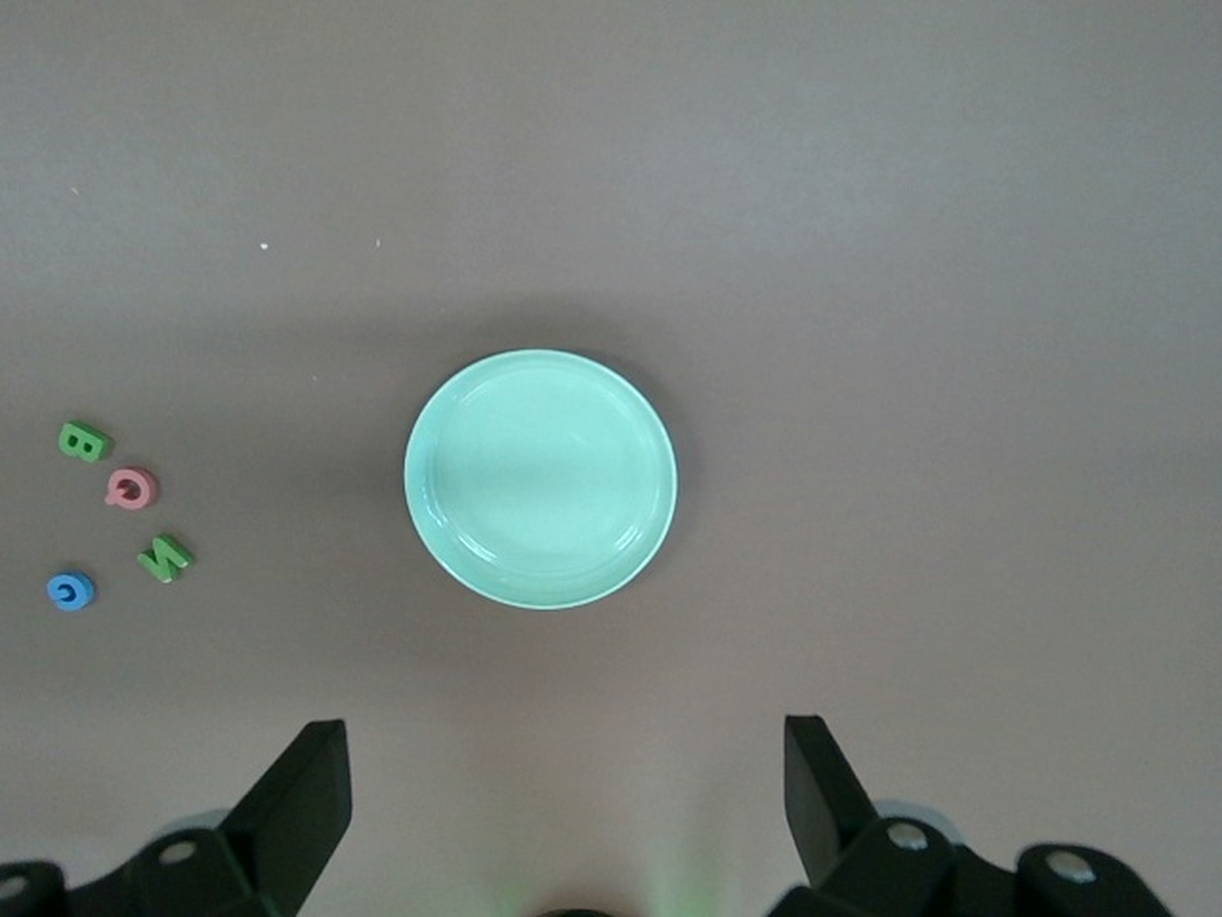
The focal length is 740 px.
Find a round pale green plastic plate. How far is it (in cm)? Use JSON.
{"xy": [541, 478], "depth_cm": 56.0}
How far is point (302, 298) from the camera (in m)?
0.530
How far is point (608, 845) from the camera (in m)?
0.657
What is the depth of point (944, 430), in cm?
54.7
